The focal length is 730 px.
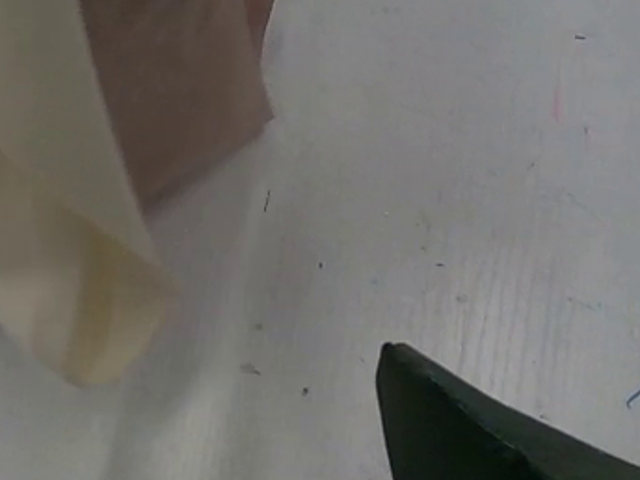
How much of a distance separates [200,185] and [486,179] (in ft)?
0.35

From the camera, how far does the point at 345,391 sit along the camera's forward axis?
0.814ft

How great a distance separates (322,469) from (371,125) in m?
0.13

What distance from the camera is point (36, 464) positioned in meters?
0.23

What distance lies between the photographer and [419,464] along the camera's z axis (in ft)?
0.41

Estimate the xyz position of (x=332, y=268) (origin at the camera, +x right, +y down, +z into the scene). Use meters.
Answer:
(0.004, 0.010, 0.262)

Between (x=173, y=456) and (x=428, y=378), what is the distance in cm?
13.8

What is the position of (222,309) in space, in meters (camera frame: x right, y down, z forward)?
(-0.035, 0.025, 0.254)

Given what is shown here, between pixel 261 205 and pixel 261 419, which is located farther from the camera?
pixel 261 205

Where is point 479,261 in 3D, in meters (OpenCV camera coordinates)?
(0.055, 0.008, 0.267)

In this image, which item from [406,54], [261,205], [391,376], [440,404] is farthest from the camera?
[406,54]

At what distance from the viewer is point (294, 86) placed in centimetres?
28.6

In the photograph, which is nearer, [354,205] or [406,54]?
[354,205]

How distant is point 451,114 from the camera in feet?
0.94

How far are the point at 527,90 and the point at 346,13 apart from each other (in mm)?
77

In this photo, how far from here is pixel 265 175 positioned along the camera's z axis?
272 millimetres

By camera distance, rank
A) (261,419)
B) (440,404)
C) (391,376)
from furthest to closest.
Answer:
(261,419)
(391,376)
(440,404)

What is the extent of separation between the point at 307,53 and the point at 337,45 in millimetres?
12

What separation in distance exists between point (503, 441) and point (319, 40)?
223 millimetres

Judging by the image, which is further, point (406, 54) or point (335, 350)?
point (406, 54)

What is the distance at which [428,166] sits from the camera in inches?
10.95

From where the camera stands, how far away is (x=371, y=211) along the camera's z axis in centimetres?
27.1

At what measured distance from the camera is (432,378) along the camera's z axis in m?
0.13
